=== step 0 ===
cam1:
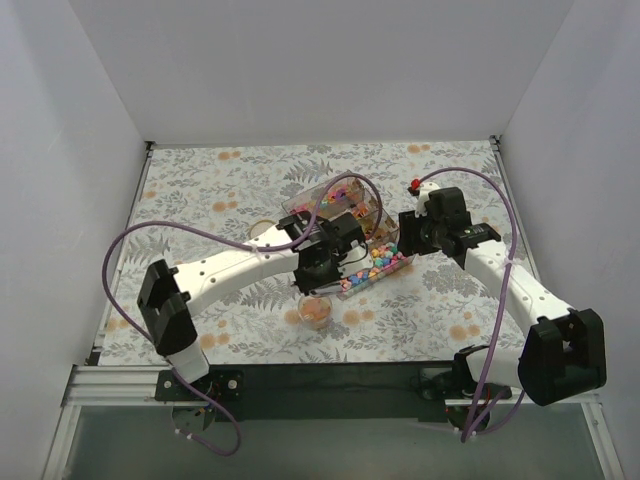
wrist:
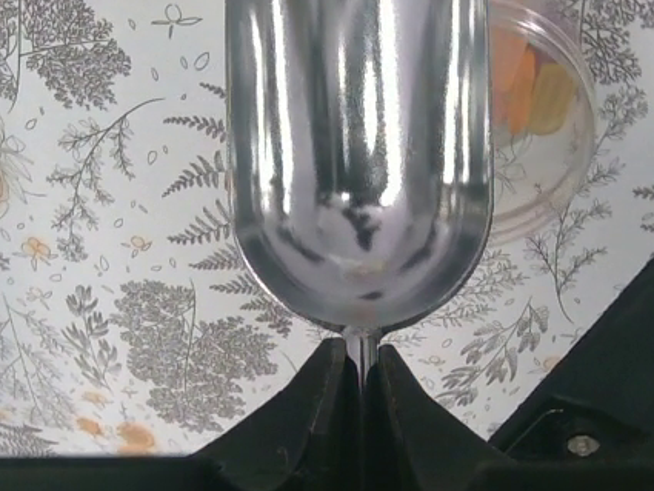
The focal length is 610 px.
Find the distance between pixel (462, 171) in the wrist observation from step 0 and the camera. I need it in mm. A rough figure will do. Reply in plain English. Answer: Seen from the camera, pixel (462, 171) in the wrist observation from step 0 lies at a depth of 130mm.
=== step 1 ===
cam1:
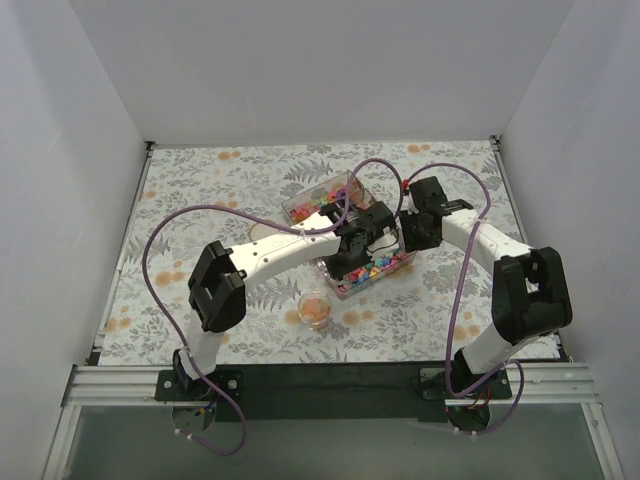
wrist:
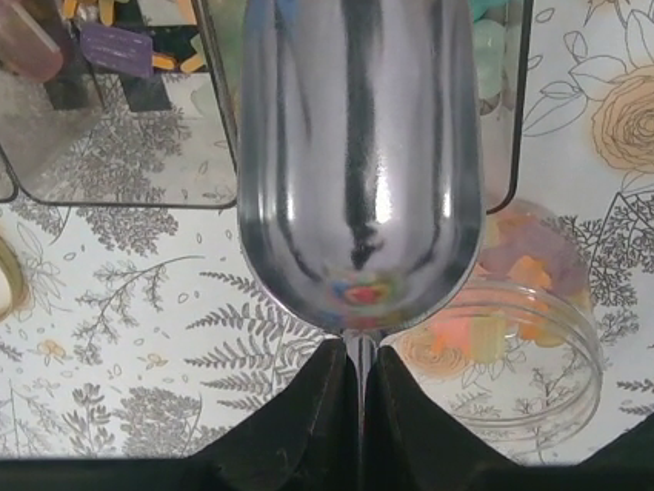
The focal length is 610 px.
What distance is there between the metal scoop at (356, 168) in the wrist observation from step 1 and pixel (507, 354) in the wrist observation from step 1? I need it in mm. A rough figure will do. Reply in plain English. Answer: The actual distance between the metal scoop at (356, 168) in the wrist observation from step 1 and pixel (507, 354) in the wrist observation from step 1 is close to 199mm.
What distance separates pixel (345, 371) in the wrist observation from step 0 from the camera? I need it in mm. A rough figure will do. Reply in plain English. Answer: The z-distance from the camera to pixel (345, 371) in the wrist observation from step 0 is 122mm.
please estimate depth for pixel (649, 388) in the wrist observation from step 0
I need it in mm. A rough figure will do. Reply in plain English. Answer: The estimated depth of pixel (649, 388) in the wrist observation from step 0 from the camera is 329mm.
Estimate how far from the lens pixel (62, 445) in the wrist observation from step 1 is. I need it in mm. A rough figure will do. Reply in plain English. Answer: Along the camera's viewing axis, pixel (62, 445) in the wrist observation from step 1 is 439mm out.
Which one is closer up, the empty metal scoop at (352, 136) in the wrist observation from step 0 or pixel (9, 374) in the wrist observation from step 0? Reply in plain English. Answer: From the camera's viewpoint, the closer of the empty metal scoop at (352, 136) in the wrist observation from step 0 and pixel (9, 374) in the wrist observation from step 0 is the empty metal scoop at (352, 136) in the wrist observation from step 0.
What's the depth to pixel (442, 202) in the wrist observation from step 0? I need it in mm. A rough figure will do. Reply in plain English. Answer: The scene depth at pixel (442, 202) in the wrist observation from step 0 is 130mm.
